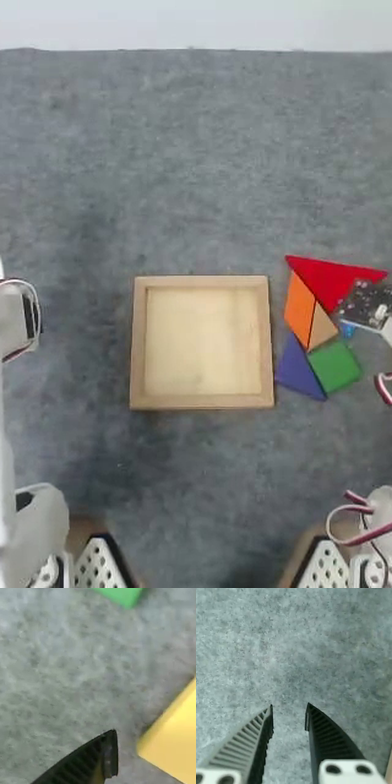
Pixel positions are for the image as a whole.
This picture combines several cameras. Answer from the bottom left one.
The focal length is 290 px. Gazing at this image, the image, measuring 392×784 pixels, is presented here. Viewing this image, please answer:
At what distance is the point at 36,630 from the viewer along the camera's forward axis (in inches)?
4.74

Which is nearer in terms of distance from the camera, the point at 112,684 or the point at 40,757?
the point at 112,684

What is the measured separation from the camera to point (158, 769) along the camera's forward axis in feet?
0.468

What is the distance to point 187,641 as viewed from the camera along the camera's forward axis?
0.113m

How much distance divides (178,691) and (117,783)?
60 millimetres

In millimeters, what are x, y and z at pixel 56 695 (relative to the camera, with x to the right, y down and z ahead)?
(-18, 4, 131)

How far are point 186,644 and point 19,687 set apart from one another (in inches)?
2.85

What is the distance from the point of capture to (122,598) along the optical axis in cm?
10.2

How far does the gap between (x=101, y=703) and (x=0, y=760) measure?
0.194 ft

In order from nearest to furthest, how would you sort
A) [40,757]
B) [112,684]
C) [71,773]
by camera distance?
[71,773], [112,684], [40,757]

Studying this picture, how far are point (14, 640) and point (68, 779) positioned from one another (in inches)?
2.35

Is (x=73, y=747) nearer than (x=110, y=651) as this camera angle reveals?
No

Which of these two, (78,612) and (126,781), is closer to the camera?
(78,612)

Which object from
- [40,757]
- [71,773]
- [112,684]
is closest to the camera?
[71,773]

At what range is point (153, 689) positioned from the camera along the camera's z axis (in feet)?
0.408

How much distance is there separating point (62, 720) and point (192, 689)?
5.9cm

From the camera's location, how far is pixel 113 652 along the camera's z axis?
0.393ft

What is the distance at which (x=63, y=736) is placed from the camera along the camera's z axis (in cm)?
14.0

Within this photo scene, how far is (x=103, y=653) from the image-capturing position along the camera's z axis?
120 mm

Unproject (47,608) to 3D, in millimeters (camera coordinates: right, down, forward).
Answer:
(-19, -29, 116)

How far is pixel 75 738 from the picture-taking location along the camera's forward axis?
0.458ft

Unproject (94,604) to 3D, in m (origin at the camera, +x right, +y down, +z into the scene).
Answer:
(-0.001, -0.031, 0.113)

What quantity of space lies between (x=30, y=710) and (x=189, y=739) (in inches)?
2.79
